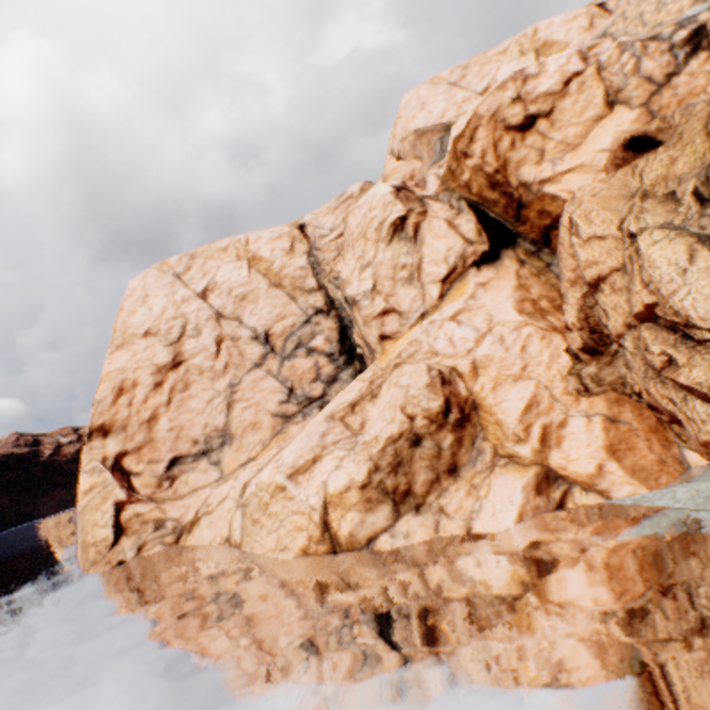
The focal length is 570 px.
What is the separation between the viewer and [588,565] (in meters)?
21.5

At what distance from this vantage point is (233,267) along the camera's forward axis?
6128 cm

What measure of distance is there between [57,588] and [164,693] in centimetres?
2478

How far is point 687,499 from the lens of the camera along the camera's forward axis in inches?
985

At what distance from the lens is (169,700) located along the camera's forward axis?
1888 centimetres

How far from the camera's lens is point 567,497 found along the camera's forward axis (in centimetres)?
2826

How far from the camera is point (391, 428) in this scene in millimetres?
32376

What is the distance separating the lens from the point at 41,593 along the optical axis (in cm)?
3838

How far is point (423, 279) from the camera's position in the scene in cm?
4321

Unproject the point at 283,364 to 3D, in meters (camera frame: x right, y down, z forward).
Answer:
(-7.36, 0.97, 55.51)

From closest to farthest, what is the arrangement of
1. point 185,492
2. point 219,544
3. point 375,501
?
point 375,501 → point 219,544 → point 185,492

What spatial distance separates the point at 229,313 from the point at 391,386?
94.6 feet

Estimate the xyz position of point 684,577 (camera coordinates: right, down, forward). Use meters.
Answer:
(9.94, 6.87, 19.06)

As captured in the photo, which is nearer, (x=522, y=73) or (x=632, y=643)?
(x=632, y=643)

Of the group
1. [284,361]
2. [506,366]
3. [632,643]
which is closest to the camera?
[632,643]

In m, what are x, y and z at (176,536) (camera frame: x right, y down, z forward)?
(-14.12, 14.27, 42.90)

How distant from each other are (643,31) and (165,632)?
4731 centimetres

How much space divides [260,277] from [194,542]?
28353 mm

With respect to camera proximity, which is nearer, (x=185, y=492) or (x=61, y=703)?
(x=61, y=703)

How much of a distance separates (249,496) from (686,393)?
24520mm

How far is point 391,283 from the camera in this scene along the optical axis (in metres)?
44.9

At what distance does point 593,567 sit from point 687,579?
3035 millimetres

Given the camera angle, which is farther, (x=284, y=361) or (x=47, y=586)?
(x=284, y=361)
